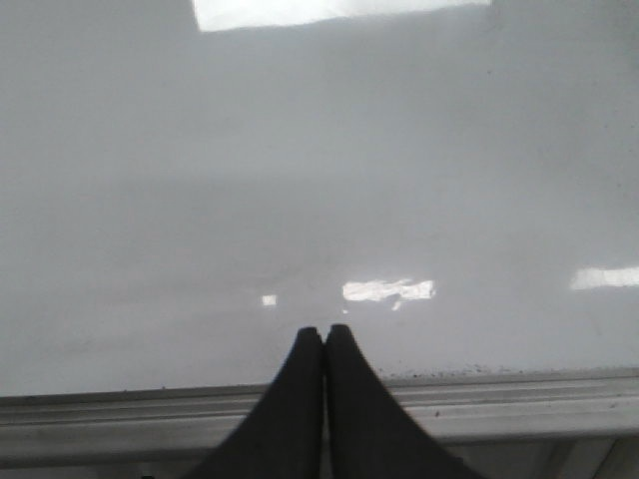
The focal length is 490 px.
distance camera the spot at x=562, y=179 6 in
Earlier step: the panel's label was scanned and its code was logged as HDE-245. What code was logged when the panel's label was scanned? The logged code was HDE-245.
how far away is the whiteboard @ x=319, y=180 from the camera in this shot 6 in
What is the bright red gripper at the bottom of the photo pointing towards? The gripper is black, not red; it points towards the white surface.
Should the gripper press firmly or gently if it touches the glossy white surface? Gently
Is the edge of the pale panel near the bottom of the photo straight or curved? Straight
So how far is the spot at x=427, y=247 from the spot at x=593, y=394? 3 in
